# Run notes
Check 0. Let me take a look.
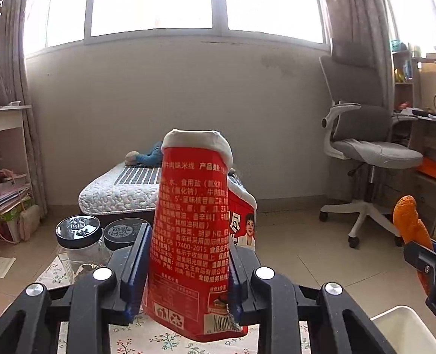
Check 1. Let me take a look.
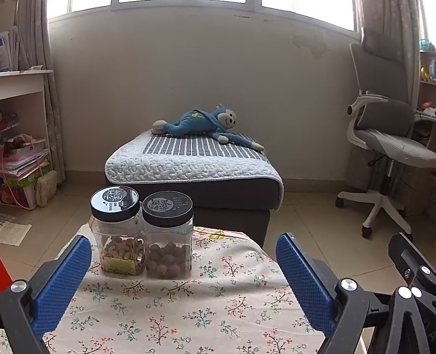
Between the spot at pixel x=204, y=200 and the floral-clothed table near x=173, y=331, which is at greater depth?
the spot at pixel x=204, y=200
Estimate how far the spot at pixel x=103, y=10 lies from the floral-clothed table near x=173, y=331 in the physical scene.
around 143.3 cm
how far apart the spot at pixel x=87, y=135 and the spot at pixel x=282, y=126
around 113.8 cm
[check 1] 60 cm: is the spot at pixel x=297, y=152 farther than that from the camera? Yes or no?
yes
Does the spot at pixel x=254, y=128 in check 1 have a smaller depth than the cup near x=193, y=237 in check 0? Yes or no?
no
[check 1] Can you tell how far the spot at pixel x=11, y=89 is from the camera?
around 66.5 cm
